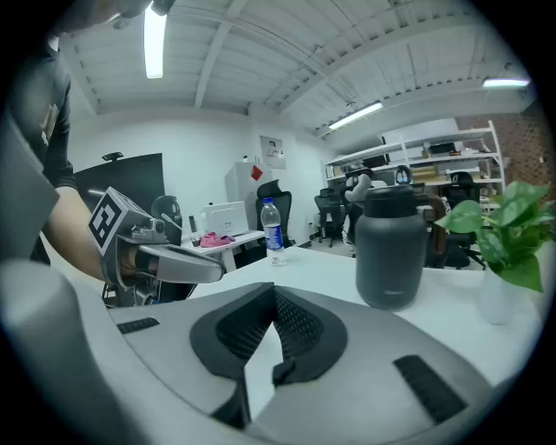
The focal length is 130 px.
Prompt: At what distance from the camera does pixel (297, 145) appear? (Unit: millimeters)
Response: roughly 2593 mm

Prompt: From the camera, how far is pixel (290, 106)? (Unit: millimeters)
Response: roughly 1990 mm

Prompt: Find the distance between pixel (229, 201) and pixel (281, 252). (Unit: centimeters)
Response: roughly 151.9 cm

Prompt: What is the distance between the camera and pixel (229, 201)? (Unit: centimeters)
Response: roughly 175.6 cm

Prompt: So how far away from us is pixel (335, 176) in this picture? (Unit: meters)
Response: roughly 3.160 m

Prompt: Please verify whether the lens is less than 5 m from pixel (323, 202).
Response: yes

